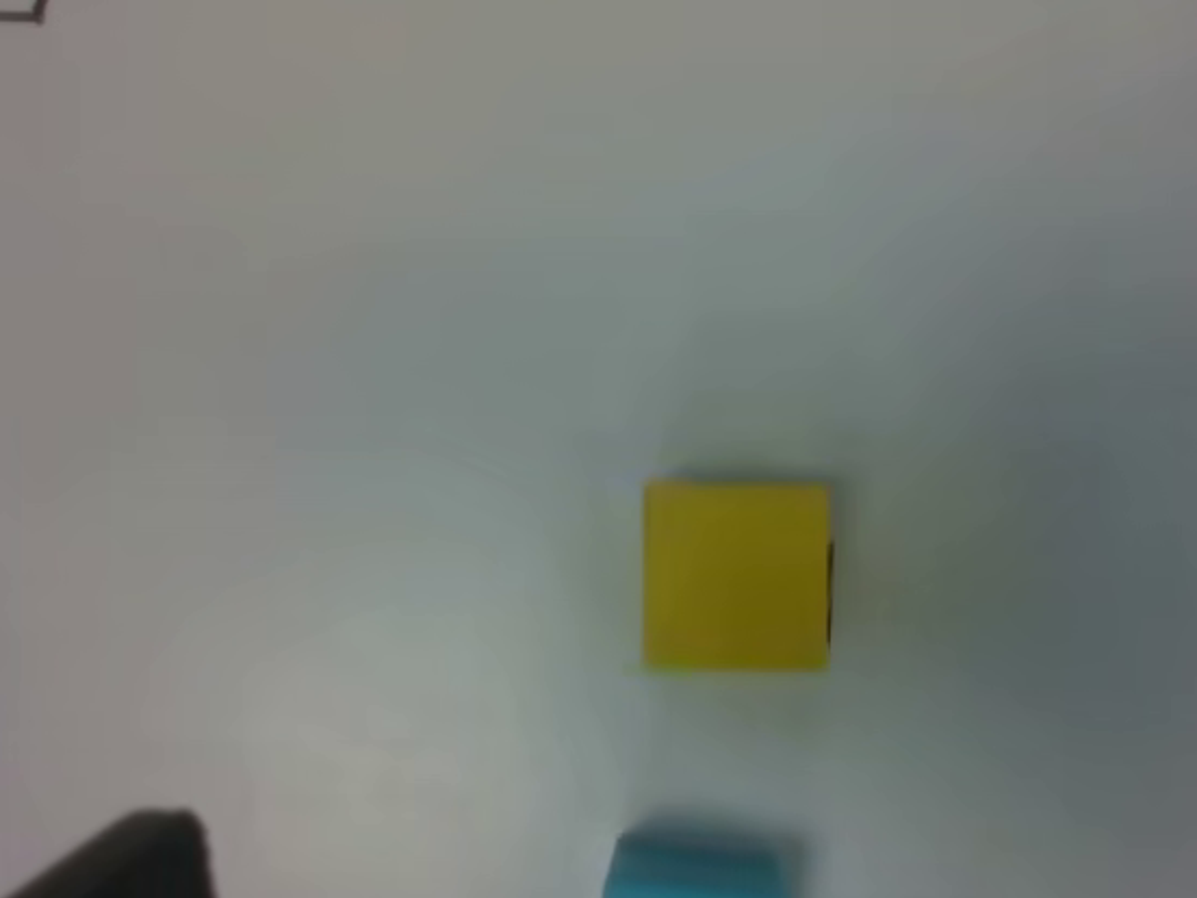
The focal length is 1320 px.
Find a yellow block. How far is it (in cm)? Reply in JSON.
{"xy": [738, 584], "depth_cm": 27.9}
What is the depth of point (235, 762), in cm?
31.2
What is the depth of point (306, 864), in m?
0.312
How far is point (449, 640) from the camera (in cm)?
31.5
